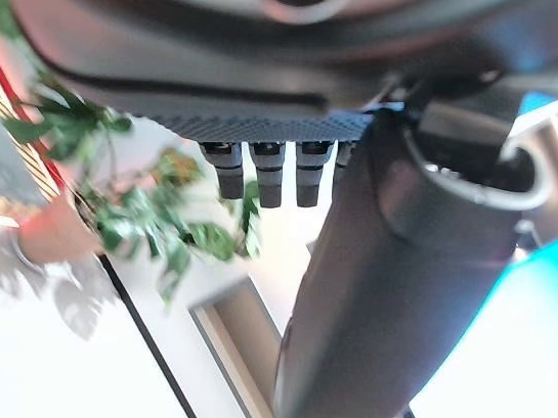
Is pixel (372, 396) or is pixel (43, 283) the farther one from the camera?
Pixel (43, 283).
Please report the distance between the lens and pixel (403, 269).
~5.4 cm.
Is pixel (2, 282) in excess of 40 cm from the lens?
Yes.
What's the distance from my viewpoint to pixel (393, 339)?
~6.1 cm.
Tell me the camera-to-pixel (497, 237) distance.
~4.8 cm.
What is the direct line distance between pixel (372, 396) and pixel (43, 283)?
~106.1 cm.
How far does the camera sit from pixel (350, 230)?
~6.0 cm.
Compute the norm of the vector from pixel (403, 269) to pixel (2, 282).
~104.9 cm.
